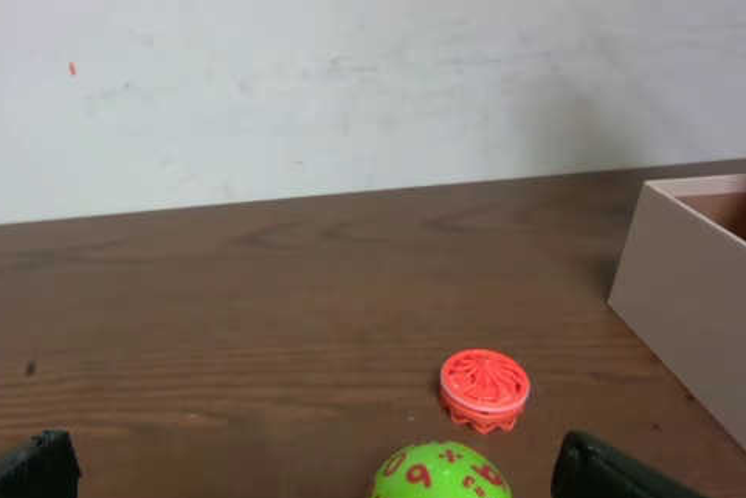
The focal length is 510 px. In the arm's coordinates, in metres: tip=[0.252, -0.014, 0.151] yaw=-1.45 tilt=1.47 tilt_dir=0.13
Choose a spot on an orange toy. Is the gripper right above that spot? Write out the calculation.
Orange toy: at (483, 379)
Spot straight below the gripper: below the picture
Offset right in the picture ~ 0.099 m
Offset up in the picture ~ 0.164 m
Picture right, in the arm's axes = (cos(yaw), sin(yaw)) = (cos(-1.45), sin(-1.45)) = (0.121, -0.993)
Picture up, in the arm's axes = (-sin(yaw), cos(yaw)) = (0.993, 0.121)
Move = offset right * picture right + offset up * picture up = 0.099 * (0.121, -0.993) + 0.164 * (0.993, 0.121) = (0.175, -0.078) m
Target = tip + move = (0.252, -0.014) + (0.175, -0.078) = (0.427, -0.092) m
Length of the move = sqrt(0.175**2 + (-0.078)**2) = 0.192 m
Lined up (within 0.02 m)? 0.192 >= 0.02, so no
